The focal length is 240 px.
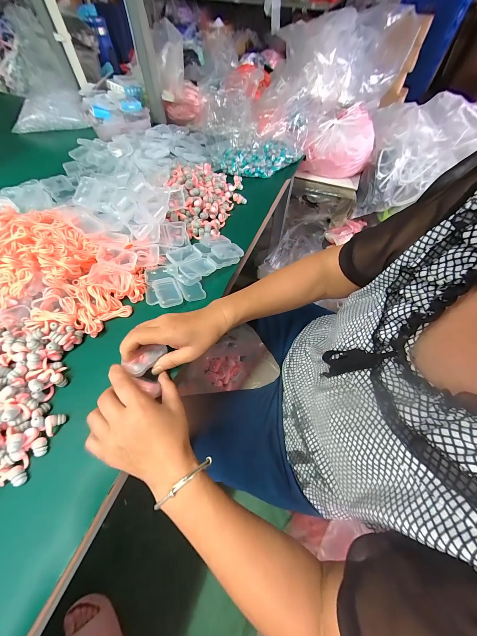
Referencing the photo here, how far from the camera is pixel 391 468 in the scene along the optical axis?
19.9cm

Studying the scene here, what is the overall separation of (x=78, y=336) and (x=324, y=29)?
1.11 meters

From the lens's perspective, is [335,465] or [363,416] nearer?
[363,416]

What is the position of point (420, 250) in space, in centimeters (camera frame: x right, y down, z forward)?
(17.7, -6.6, 23.1)

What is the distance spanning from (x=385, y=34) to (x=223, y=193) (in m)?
0.86

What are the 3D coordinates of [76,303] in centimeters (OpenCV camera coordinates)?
(-24.8, -2.2, 36.1)

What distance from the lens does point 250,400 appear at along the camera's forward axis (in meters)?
0.48

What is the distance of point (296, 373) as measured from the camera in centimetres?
39.2

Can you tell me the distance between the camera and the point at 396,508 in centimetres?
17.9

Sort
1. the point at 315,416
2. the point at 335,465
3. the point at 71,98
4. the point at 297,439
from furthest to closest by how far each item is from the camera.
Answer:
the point at 71,98 → the point at 297,439 → the point at 315,416 → the point at 335,465

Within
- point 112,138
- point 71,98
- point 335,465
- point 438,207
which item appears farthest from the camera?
point 71,98

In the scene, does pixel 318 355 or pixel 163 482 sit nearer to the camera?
pixel 163 482

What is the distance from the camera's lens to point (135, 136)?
25.46 inches

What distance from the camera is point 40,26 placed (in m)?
0.72

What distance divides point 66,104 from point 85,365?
0.89 metres

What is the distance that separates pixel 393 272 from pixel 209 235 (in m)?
0.31

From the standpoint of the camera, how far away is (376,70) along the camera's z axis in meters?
0.79

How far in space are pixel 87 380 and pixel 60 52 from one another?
1005 mm

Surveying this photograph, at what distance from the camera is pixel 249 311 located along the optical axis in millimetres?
331

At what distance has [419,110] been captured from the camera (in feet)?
2.17

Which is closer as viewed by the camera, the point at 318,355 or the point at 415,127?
the point at 318,355

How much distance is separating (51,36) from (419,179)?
116.3 centimetres

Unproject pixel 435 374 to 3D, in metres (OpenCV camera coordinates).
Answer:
(0.147, 0.043, 0.176)
